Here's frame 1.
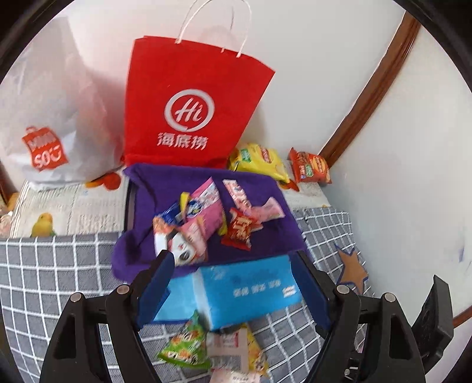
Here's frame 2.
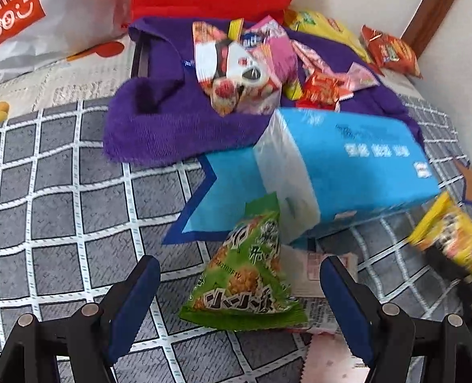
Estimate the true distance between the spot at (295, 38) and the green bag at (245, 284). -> 35 cm
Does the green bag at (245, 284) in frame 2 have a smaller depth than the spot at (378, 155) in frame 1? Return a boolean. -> true
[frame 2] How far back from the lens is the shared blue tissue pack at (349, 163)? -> 15 cm
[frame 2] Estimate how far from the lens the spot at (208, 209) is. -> 18 cm
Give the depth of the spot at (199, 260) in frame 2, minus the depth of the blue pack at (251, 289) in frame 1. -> -7 cm
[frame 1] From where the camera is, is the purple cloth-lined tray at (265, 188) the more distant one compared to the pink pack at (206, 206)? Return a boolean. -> true
